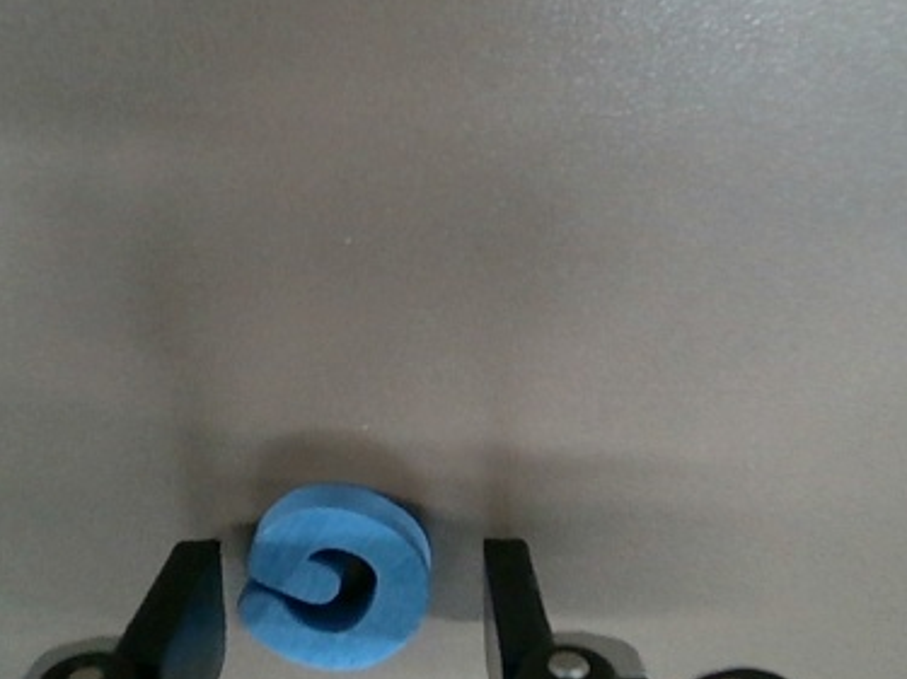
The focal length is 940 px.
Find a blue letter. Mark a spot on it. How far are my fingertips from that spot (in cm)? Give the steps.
Where the fingertips would meet: at (349, 591), depth ≈ 16.4 cm
Blue letter: at (334, 581), depth ≈ 15.3 cm
Ahead = object depth - fingertip depth = 15.3 - 16.4 = -1.1 cm
Right of the fingertips ≈ -0.2 cm
Down from the fingertips ≈ -0.6 cm
Total distance = √(ahead² + right² + down²) = √((-1.1)² + (-0.2)² + (-0.6)²) = 1.3 cm
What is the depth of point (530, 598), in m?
0.136
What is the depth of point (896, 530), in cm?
15.9
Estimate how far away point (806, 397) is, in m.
0.152
